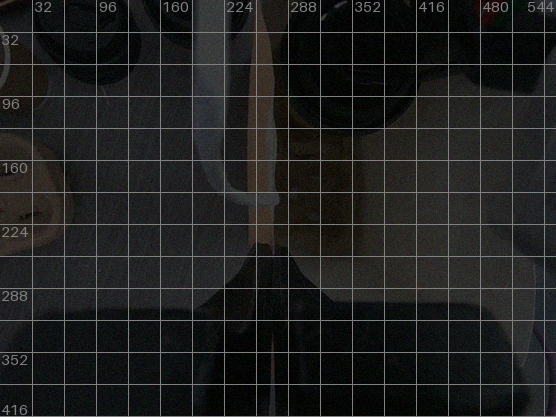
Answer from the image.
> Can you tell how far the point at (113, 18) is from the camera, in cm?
31.6cm
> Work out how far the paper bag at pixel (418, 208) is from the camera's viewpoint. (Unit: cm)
23.7cm
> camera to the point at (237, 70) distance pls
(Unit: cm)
37.4cm
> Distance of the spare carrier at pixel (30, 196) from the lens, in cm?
33.7cm
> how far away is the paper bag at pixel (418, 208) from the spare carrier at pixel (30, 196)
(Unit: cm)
35.9cm
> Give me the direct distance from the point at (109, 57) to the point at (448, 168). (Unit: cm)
31.4cm
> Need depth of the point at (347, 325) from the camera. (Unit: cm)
3.4cm
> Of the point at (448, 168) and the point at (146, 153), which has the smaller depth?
the point at (448, 168)
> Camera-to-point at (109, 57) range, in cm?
32.4cm
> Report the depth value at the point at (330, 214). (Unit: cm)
36.0cm
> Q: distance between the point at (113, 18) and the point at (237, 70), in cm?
12.7cm
